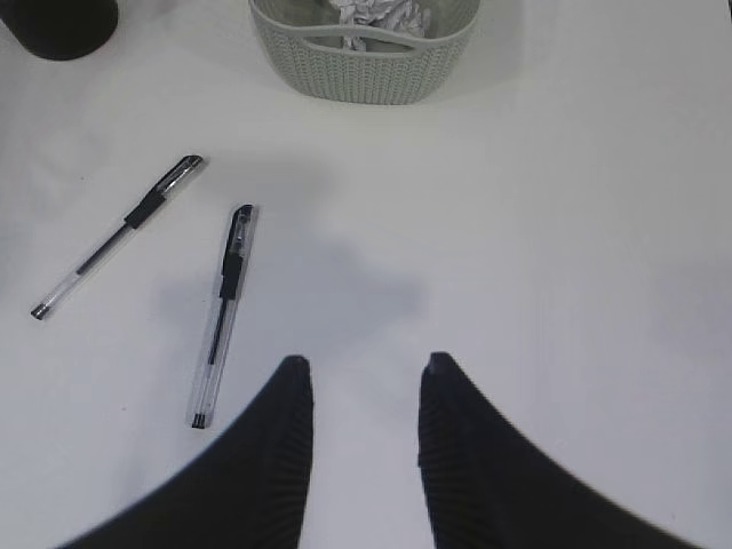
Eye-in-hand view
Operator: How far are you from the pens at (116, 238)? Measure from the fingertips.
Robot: Looks like 0.316 m.
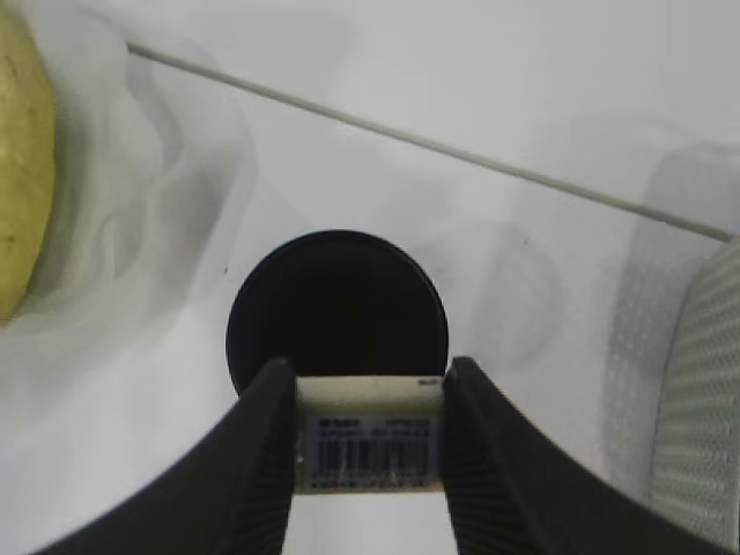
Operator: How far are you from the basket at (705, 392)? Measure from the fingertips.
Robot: Looks like 0.201 m.
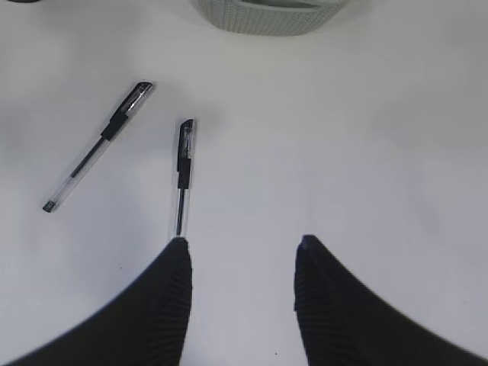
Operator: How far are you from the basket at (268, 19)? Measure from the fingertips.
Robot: Looks like 0.264 m.
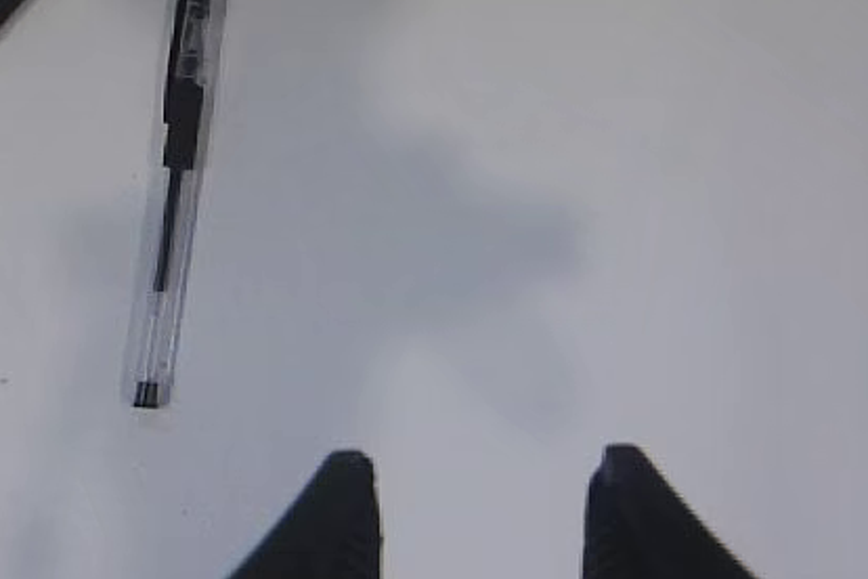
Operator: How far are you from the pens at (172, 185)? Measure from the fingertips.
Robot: Looks like 0.265 m.
